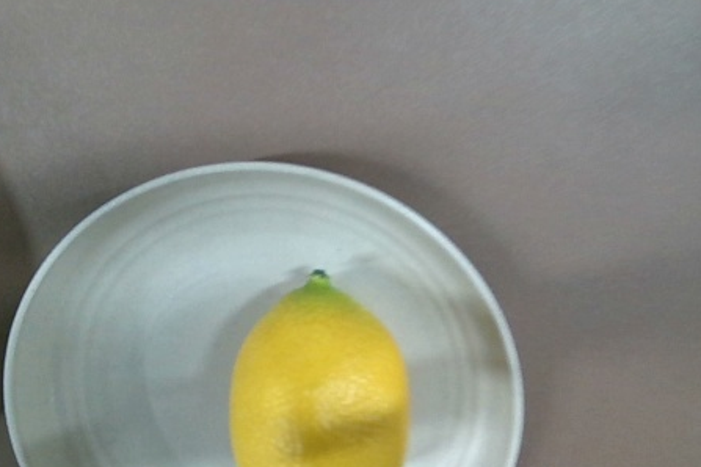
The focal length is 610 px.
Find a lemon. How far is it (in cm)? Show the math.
Location: (320, 406)
Edge pixels: (231, 404), (408, 404)
Size in pixels = 408 − 231 = 177 px
True size ≈ 6.0 cm
Distance = focal length × true size / size in pixels = 610 × 6.0 / 177 = 20.7 cm
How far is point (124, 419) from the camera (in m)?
0.252
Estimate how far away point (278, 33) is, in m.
0.223
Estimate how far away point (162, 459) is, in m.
0.258
